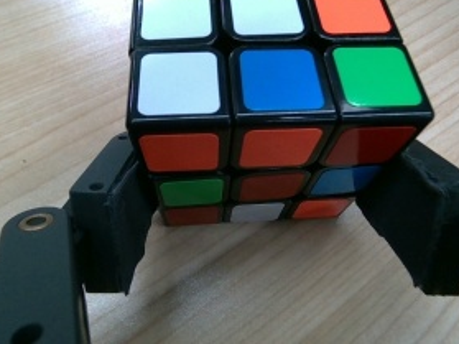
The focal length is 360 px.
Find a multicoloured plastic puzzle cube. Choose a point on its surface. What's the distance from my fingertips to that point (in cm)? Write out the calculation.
Where the fingertips would meet: pixel (252, 170), depth ≈ 11.4 cm
Multicoloured plastic puzzle cube: pixel (278, 104), depth ≈ 6.0 cm
Forward = object depth - fingertip depth = 6.0 - 11.4 = -5.4 cm
Right of the fingertips ≈ 0.0 cm
Down from the fingertips ≈ -1.4 cm
Distance = √(forward² + right² + down²) = √((-5.4)² + 0.0² + (-1.4)²) = 5.6 cm
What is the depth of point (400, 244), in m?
0.07
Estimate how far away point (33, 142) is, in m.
0.12
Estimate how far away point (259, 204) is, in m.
0.09
